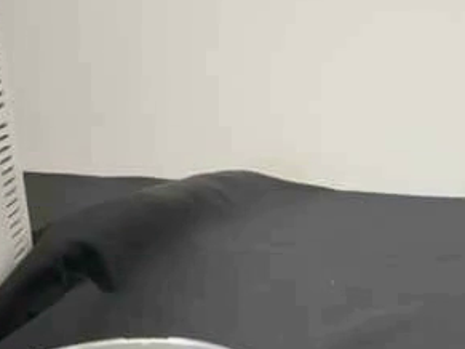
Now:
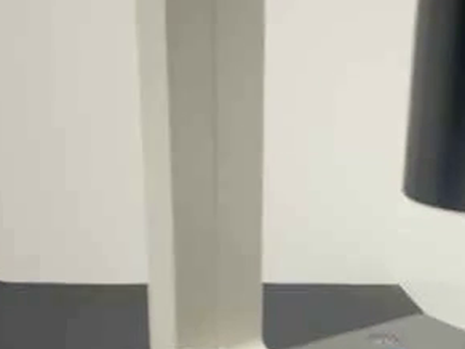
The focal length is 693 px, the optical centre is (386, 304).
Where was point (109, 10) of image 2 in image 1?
out of view
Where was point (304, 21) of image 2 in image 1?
out of view
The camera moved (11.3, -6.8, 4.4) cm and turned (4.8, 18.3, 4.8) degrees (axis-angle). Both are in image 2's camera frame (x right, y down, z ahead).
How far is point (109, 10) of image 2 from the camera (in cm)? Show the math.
Match in image 1: out of view, so can't triangulate
Estimated depth ≈ 95.1 cm
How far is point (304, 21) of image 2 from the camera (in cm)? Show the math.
Match in image 1: out of view, so can't triangulate
Estimated depth ≈ 102.0 cm
